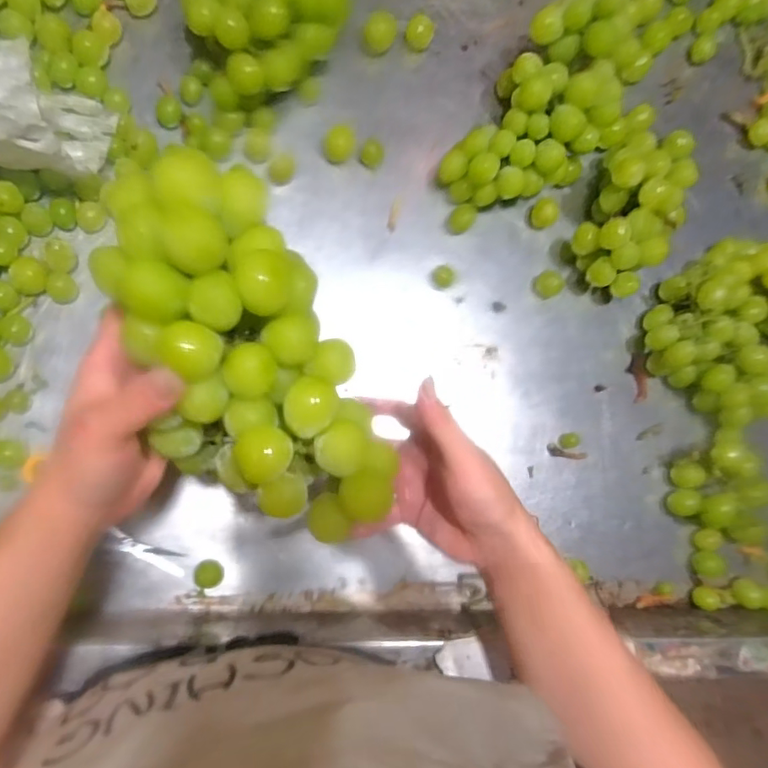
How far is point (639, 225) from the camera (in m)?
0.45
